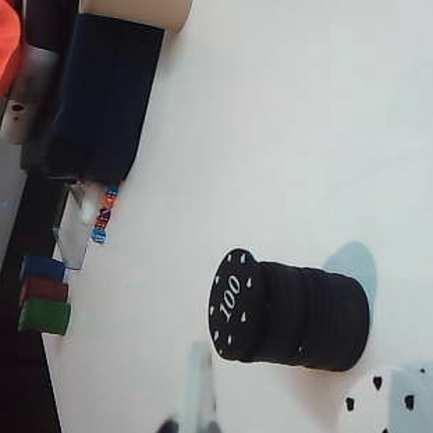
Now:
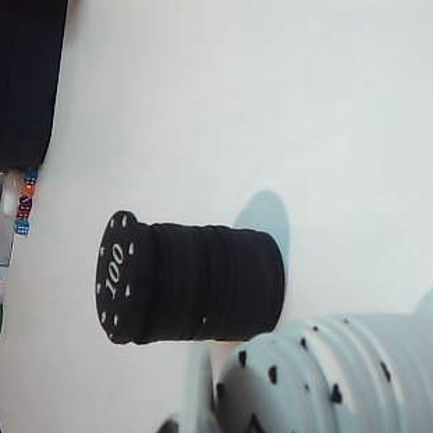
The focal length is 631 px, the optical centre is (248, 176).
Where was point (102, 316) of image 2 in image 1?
[214, 335]
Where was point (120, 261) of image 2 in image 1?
[236, 290]
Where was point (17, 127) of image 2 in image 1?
[106, 145]
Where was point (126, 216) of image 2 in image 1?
[244, 254]
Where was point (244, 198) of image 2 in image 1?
[330, 243]
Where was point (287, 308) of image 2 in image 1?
[371, 347]
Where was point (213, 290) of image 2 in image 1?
[310, 324]
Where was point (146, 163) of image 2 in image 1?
[236, 198]
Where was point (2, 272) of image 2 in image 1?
[71, 274]
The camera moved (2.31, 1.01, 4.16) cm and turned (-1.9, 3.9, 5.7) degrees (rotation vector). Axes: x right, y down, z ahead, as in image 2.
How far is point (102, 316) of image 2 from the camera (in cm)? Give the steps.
In image 1: (214, 335)
Lens distortion: small
With the camera's turn undone = (214, 335) rotated by (1.9, -3.9, -5.7) degrees = (186, 318)
Parallax in x = 186 − 102 = 84 px
Pixels from centre = 186 − 248 = -62 px
Depth = (focal length × move right − pixels from centre × move ahead) ÷ parallax = (631 × 2.31 − (-62) × 4.16) ÷ 84 = (1457.61 − (-257.92)) ÷ 84 = 1715.53 ÷ 84 = 20.4 cm
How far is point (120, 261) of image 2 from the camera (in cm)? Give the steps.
In image 1: (236, 290)
Lens distortion: small
With the camera's turn undone = (236, 290) rotated by (1.9, -3.9, -5.7) degrees = (204, 272)
Parallax in x = 204 − 120 = 84 px
Pixels from centre = 204 − 248 = -44 px
Depth = (focal length × move right − pixels from centre × move ahead) ÷ parallax = (631 × 2.31 − (-44) × 4.16) ÷ 84 = (1457.61 − (-183.04)) ÷ 84 = 1640.65 ÷ 84 = 19.5 cm
